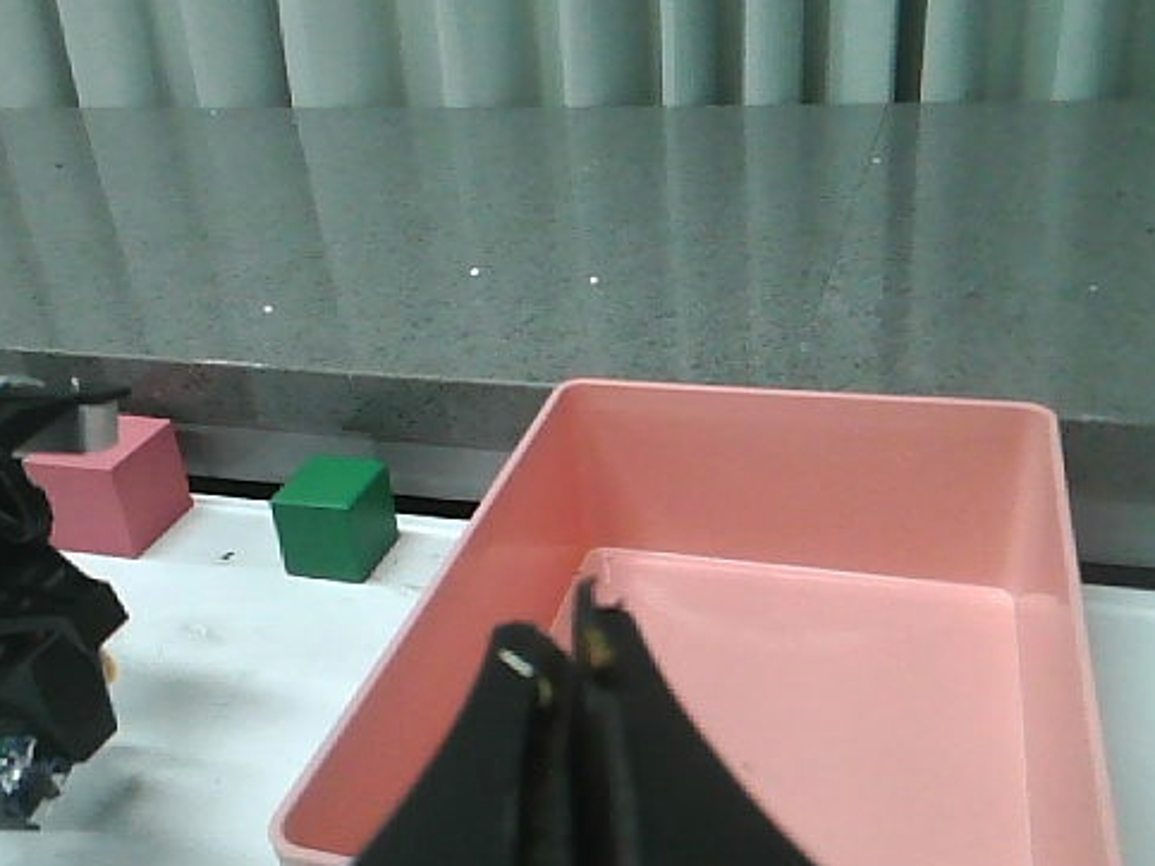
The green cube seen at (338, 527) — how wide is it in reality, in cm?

My estimate is 6.3 cm.

